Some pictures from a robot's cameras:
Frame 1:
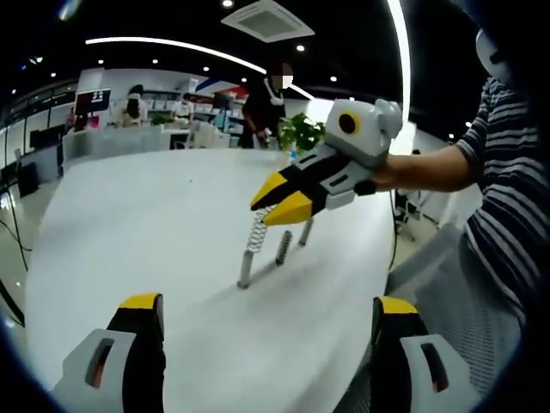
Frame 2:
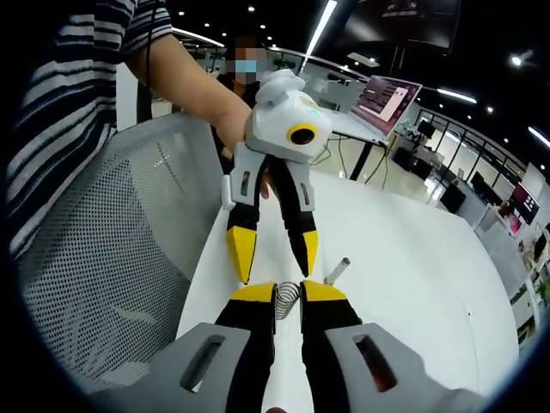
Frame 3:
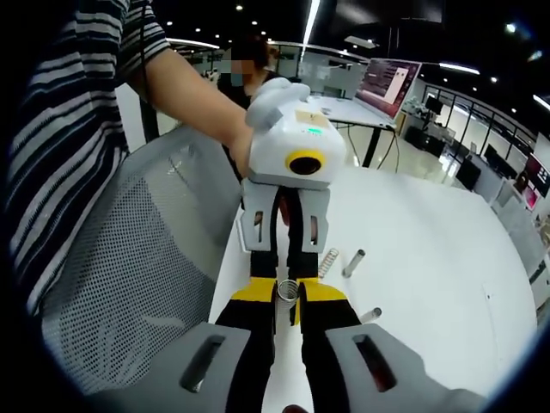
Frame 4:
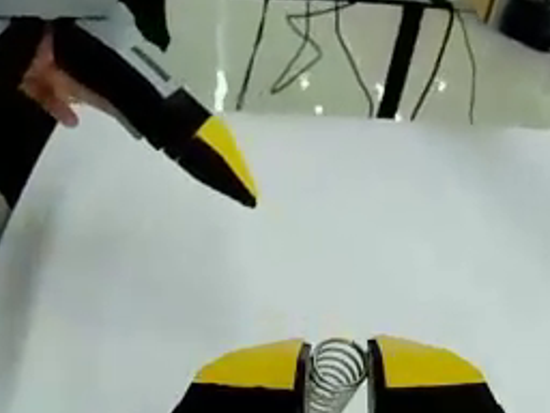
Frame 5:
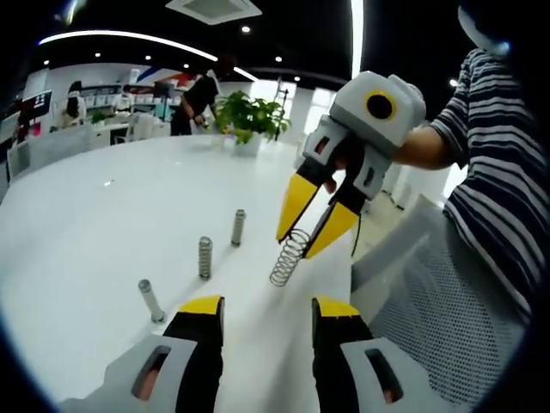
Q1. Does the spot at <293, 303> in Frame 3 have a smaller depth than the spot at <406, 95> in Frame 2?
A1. yes

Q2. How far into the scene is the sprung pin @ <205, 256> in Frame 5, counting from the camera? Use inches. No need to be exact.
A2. 7 in

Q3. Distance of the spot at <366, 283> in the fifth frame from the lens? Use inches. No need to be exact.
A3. 10 in

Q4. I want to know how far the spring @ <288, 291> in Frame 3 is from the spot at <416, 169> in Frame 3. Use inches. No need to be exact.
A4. 136 in

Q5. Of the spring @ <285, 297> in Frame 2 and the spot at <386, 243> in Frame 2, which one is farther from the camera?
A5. the spot at <386, 243> in Frame 2

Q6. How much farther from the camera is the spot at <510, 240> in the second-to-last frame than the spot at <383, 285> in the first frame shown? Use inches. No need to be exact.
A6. 3 in

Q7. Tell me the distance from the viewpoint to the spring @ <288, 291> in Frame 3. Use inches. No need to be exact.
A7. 5 in

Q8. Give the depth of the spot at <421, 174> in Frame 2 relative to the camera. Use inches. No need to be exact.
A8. 149 in

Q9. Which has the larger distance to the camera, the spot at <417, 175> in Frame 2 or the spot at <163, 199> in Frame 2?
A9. the spot at <417, 175> in Frame 2

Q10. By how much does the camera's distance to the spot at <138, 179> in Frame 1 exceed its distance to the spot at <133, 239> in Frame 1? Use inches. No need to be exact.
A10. 9 in

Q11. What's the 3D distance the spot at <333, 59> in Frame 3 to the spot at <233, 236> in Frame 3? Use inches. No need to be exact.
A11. 224 in

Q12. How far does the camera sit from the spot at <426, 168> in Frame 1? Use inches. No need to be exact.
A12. 8 in

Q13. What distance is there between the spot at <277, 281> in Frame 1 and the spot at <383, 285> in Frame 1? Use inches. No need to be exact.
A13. 8 in

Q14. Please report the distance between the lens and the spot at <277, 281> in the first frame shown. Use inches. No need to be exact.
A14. 10 in

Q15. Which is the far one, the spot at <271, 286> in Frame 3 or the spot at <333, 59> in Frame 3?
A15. the spot at <333, 59> in Frame 3

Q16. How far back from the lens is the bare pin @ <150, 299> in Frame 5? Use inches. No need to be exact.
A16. 4 in

